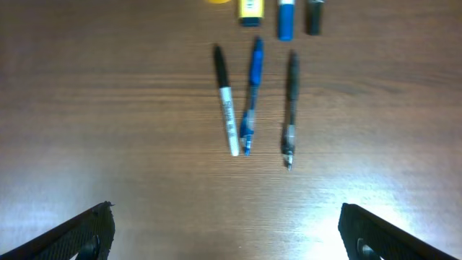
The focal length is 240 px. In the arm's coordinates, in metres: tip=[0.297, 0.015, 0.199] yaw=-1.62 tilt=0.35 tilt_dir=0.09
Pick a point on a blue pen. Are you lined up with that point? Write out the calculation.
Blue pen: pixel (247, 125)
Where the gripper would land: (237, 143)
Error right in the image: about 0.012 m
Error up in the image: about 0.023 m
Image right, in the arm's axes = (cos(yaw), sin(yaw)) = (cos(-1.62), sin(-1.62)) = (-0.049, -0.999)
Image up, in the arm's axes = (-sin(yaw), cos(yaw)) = (0.999, -0.049)
Move = error right * image right + error up * image up = 0.012 * (-0.049, -0.999) + 0.023 * (0.999, -0.049) = (0.022, -0.013) m
Target = tip + move = (0.297, 0.015) + (0.022, -0.013) = (0.319, 0.002) m
Length of the move = sqrt(0.022^2 + (-0.013)^2) = 0.026 m
Lined up (within 0.02 m)? 0.026 >= 0.02, so no
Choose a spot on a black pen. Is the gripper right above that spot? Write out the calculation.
Black pen: pixel (221, 75)
Where the gripper would land: (237, 143)
Error right in the image: about -0.020 m
Error up in the image: about 0.084 m
Image right, in the arm's axes = (cos(yaw), sin(yaw)) = (cos(-1.62), sin(-1.62)) = (-0.049, -0.999)
Image up, in the arm's axes = (-sin(yaw), cos(yaw)) = (0.999, -0.049)
Move = error right * image right + error up * image up = -0.020 * (-0.049, -0.999) + 0.084 * (0.999, -0.049) = (0.085, 0.016) m
Target = tip + move = (0.297, 0.015) + (0.085, 0.016) = (0.382, 0.031) m
Length of the move = sqrt(0.085^2 + 0.016^2) = 0.086 m
Lined up (within 0.02 m)? 0.086 >= 0.02, so no
